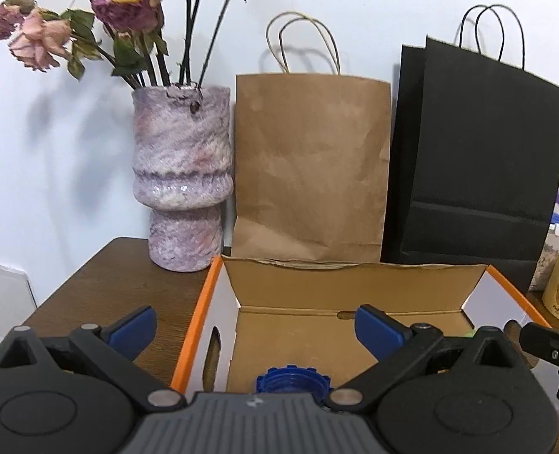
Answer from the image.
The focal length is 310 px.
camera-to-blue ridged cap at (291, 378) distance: 213 mm
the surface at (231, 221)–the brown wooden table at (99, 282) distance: 211 mm
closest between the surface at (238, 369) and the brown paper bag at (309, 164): The surface at (238, 369)
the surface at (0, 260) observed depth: 589 mm
